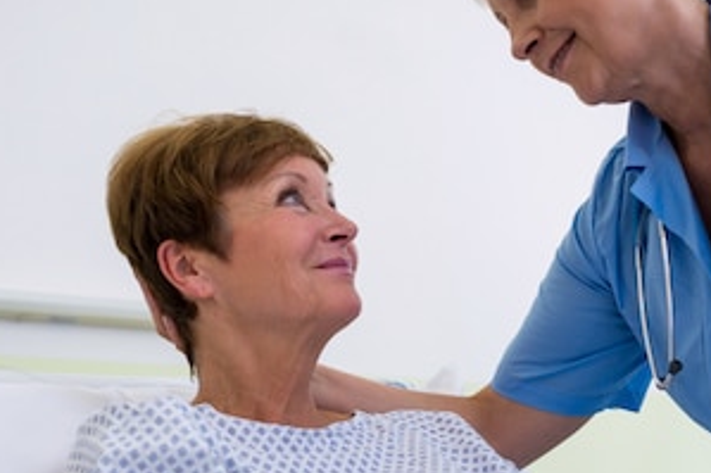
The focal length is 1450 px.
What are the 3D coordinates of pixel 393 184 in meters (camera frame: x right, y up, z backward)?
(0.07, 0.10, -2.85)

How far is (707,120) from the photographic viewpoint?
1.64 metres

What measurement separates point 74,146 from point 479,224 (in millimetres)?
869

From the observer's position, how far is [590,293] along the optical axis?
1.84 metres

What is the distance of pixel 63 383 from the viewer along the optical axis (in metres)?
1.82

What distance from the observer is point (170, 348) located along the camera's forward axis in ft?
8.38

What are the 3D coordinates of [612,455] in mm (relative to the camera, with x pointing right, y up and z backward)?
(516, -440, -2921)

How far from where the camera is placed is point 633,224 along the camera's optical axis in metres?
1.76

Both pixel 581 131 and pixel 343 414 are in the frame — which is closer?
pixel 343 414

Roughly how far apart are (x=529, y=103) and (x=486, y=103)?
0.12 meters

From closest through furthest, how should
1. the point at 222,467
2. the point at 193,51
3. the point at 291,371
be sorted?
1. the point at 222,467
2. the point at 291,371
3. the point at 193,51

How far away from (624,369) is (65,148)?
108 cm

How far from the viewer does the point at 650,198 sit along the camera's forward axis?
5.36 feet

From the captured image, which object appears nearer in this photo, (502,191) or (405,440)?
(405,440)

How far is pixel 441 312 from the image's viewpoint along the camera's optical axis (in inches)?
112

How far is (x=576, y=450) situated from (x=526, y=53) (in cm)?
137

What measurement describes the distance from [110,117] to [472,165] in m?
0.79

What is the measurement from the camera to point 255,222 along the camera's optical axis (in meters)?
1.63

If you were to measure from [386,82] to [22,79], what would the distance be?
77cm

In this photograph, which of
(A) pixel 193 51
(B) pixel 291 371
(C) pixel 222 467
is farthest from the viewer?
(A) pixel 193 51

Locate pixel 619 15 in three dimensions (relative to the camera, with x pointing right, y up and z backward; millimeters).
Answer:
(284, 238, -1589)

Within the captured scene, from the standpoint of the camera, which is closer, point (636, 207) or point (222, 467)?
point (222, 467)

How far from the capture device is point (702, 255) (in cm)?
159
